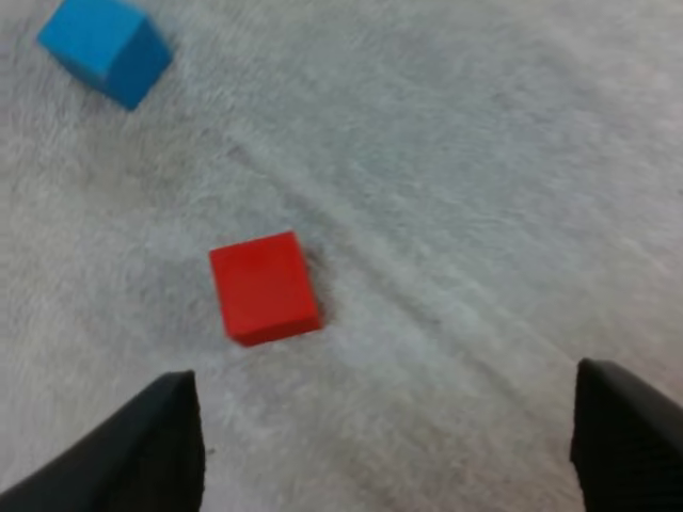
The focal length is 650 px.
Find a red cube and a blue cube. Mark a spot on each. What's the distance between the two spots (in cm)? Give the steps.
Red cube: at (264, 289), depth ≈ 30.2 cm
Blue cube: at (105, 48), depth ≈ 32.6 cm
Gap across the image ≈ 14.5 cm
Depth gap = 32.6 − 30.2 = 2.4 cm
Distance = √(gap across the image² + depth gap²) = √(14.5² + 2.4²) = 14.7 cm
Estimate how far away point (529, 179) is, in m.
0.329
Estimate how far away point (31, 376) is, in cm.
32.1
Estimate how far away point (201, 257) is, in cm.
33.2
